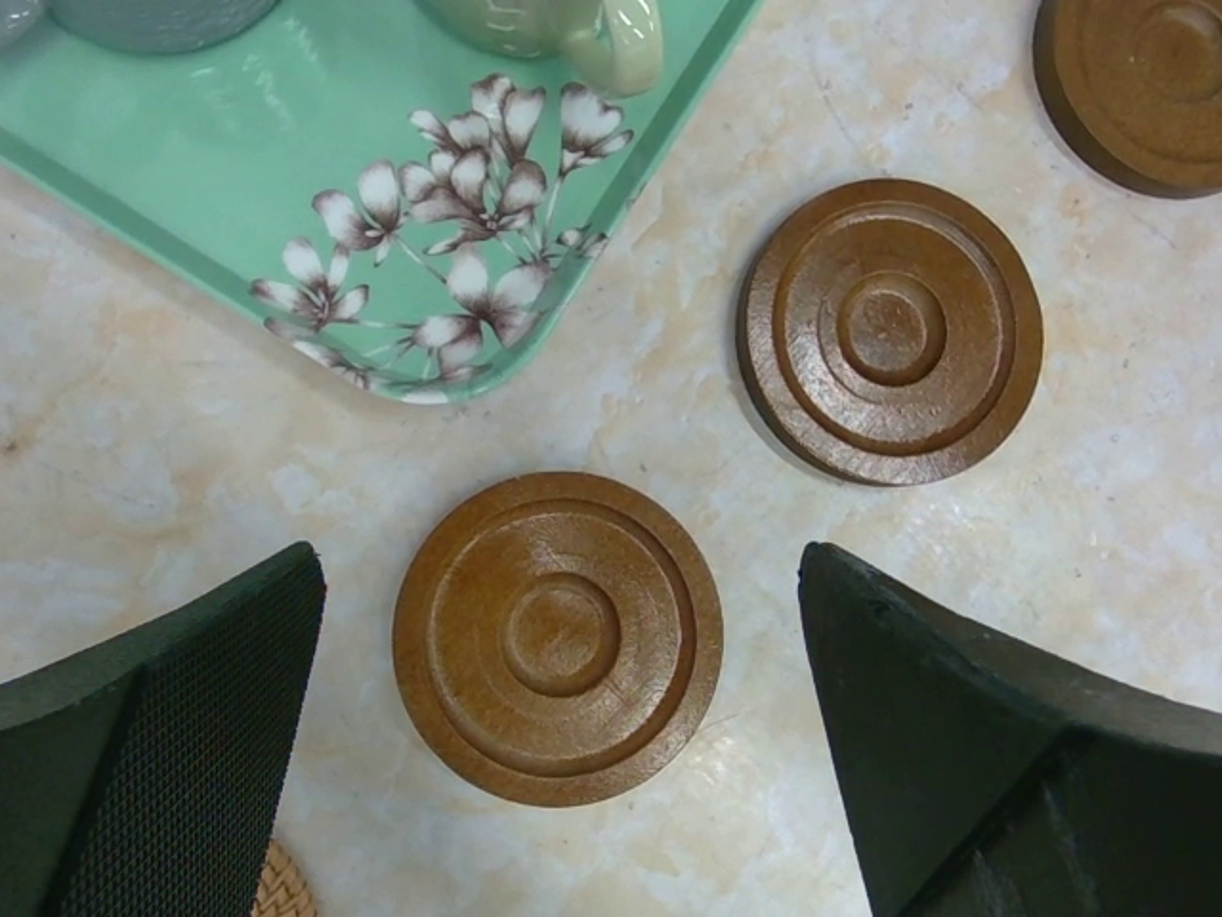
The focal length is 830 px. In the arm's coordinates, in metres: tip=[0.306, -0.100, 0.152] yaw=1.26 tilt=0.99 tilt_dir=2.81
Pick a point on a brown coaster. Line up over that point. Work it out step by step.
Brown coaster: pixel (560, 602)
Going straight down, the gripper lands at: (545, 561)
Gap right in the picture ≈ 0.006 m
Gap up in the picture ≈ -0.014 m
Picture right, in the arm's axes = (cos(yaw), sin(yaw)) = (cos(1.26), sin(1.26)) = (0.306, 0.952)
Picture up, in the arm's axes = (-sin(yaw), cos(yaw)) = (-0.952, 0.306)
Move = gap right × picture right + gap up × picture up = 0.006 × (0.306, 0.952) + (-0.014) × (-0.952, 0.306) = (0.015, 0.001) m
Goal = tip + move = (0.306, -0.100) + (0.015, 0.001) = (0.321, -0.099) m
Distance to move = √(0.015² + 0.001²) = 0.015 m
Already lined up (within 0.02 m)? 0.015 < 0.02, so yes
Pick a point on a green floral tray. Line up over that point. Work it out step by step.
Green floral tray: pixel (375, 176)
Going straight down, the gripper lands at: (545, 561)
Gap right in the picture ≈ -0.059 m
Gap up in the picture ≈ 0.131 m
Picture right, in the arm's axes = (cos(yaw), sin(yaw)) = (cos(1.26), sin(1.26)) = (0.306, 0.952)
Picture up, in the arm's axes = (-sin(yaw), cos(yaw)) = (-0.952, 0.306)
Move = gap right × picture right + gap up × picture up = -0.059 × (0.306, 0.952) + 0.131 × (-0.952, 0.306) = (-0.143, -0.016) m
Goal = tip + move = (0.306, -0.100) + (-0.143, -0.016) = (0.163, -0.116) m
Distance to move = √((-0.143)² + (-0.016)²) = 0.144 m
Already lined up (within 0.02 m)? 0.144 ≥ 0.02, so no
